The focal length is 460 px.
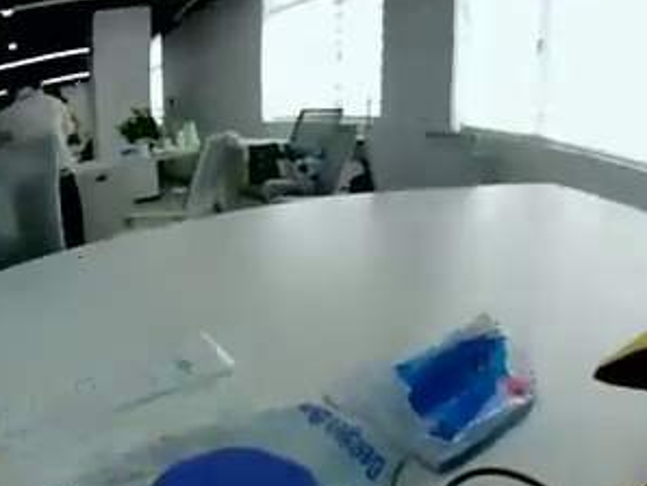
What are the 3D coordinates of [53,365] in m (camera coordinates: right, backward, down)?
(-0.293, -0.422, 0.112)

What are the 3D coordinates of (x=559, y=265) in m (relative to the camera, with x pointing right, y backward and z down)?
(0.325, -0.586, 0.020)

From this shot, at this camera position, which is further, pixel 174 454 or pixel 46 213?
pixel 46 213

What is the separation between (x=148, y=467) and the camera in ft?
0.872

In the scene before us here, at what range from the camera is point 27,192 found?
874 mm

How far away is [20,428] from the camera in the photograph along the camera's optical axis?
326 millimetres

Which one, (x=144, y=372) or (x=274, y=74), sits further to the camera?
(x=274, y=74)

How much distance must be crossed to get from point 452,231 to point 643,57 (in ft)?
5.657

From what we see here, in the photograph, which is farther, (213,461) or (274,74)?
(274,74)

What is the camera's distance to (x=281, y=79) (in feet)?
13.579

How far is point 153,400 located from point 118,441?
0.053 m

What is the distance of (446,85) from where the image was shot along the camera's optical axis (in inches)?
103.01

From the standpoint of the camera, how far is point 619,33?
5.521 feet

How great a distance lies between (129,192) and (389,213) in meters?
2.277

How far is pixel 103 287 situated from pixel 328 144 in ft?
7.322

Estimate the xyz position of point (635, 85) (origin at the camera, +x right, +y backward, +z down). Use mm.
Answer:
(1359, -1687, -819)

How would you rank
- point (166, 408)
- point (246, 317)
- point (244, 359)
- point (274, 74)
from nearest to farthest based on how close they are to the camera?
point (166, 408), point (244, 359), point (246, 317), point (274, 74)

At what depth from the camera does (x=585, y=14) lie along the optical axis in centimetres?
181.4

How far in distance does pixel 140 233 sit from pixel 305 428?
0.697 meters

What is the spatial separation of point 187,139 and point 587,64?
2536mm

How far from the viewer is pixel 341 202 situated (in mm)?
940

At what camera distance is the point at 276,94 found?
4.239 meters

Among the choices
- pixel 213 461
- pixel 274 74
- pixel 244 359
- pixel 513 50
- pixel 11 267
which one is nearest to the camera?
pixel 213 461
